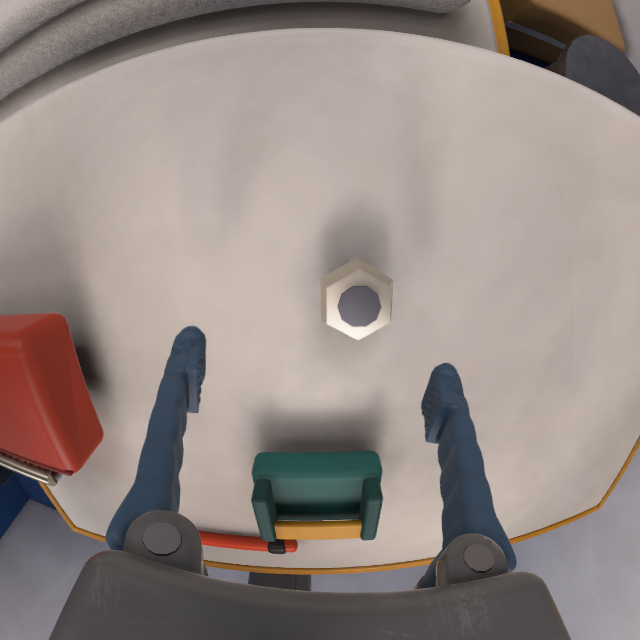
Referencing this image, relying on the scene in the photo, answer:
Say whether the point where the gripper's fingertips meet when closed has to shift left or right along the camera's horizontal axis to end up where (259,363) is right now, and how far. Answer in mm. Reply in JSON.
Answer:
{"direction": "left", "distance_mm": 52}

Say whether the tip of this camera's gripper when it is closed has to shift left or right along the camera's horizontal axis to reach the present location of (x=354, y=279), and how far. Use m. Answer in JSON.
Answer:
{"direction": "right", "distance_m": 0.022}

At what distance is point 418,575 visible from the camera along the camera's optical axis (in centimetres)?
153.5

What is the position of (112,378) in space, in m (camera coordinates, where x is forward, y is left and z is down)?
(0.282, 0.217, 0.061)

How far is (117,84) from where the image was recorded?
187 millimetres

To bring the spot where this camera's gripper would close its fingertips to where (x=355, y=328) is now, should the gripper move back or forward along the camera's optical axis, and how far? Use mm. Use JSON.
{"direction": "forward", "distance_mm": 33}

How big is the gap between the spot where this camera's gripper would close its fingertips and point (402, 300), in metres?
0.116

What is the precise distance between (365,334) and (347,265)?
4.7 centimetres

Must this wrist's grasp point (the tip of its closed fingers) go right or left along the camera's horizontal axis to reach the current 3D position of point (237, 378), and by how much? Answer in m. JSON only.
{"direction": "left", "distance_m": 0.074}

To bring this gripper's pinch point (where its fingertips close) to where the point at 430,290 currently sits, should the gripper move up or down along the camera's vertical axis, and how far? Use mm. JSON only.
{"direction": "up", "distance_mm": 53}

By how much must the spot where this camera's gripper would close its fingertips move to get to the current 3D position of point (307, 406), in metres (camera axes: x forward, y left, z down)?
(0.116, 0.011, 0.052)

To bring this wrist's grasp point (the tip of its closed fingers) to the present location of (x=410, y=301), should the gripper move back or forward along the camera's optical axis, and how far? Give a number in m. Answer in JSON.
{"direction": "forward", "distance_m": 0.083}

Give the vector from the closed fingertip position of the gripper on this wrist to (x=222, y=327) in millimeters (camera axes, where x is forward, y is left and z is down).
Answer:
(89, 82, -22)

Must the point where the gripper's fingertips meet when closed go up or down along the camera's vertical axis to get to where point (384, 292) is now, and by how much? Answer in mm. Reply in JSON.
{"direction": "up", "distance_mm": 46}

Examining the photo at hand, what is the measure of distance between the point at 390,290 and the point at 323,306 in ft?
0.148

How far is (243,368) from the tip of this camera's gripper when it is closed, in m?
0.123

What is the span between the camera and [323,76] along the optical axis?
0.642 ft

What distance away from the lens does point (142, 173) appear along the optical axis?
0.713 feet

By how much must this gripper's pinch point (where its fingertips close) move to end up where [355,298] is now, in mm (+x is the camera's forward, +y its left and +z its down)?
(23, -23, -42)

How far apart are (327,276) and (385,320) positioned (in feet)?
0.157
